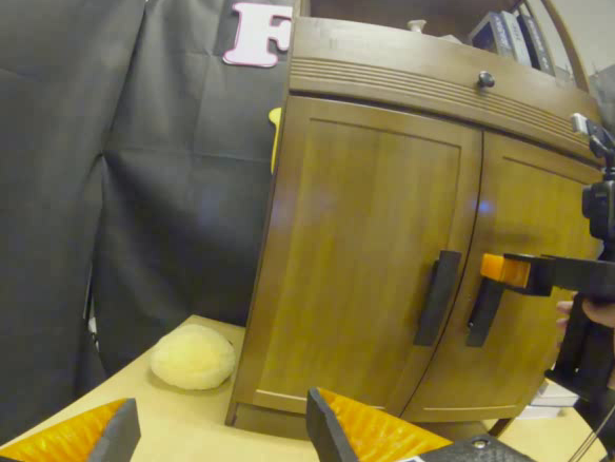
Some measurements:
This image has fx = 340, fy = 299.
1. Checking: how far is the surface at <395, 327> from my camera right now?
0.486 m
2. Let me know the depth of the surface at <359, 170>.
0.447 m
3. Tell me the distance from the viewpoint to the surface at <387, 403>.
0.509 m
4. Guess how far the surface at <389, 126> is from the lens.
0.440 m
5. How far would I have to move to get from the surface at <389, 126> to the surface at <58, 76> in a straight line?
0.901 m
6. Say the depth of the surface at <239, 416>.
0.551 m
7. The surface at <58, 76> is how far from the camera?
0.671 m
